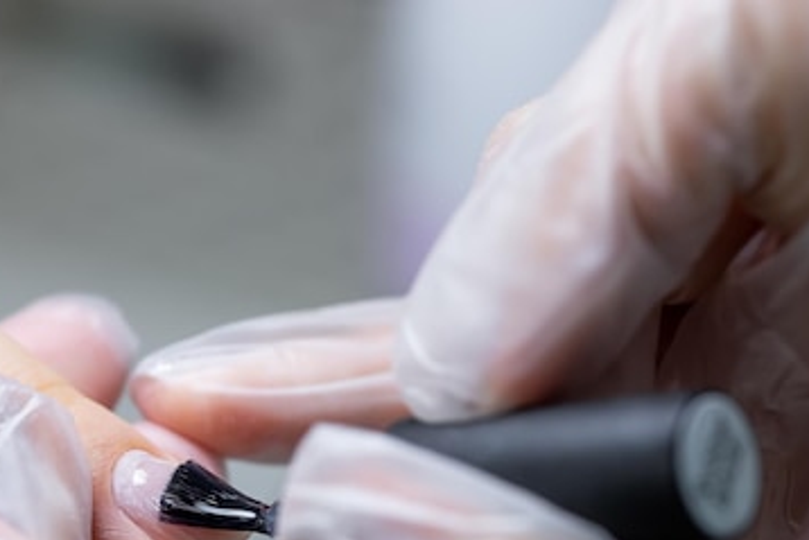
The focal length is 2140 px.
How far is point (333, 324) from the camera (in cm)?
26.6
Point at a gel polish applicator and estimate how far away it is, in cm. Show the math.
Position in the image: (568, 468)
Edge pixels: (161, 495), (758, 459)
Size in the image = sqrt((758 - 161)^2 + (495 - 459)^2) = 598 px
True size: about 5.6 cm
Distance from the camera = focal length * true size / size in the image = 2140 * 5.6 / 598 = 20.0 cm
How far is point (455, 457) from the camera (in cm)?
21.0
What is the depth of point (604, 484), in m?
0.201
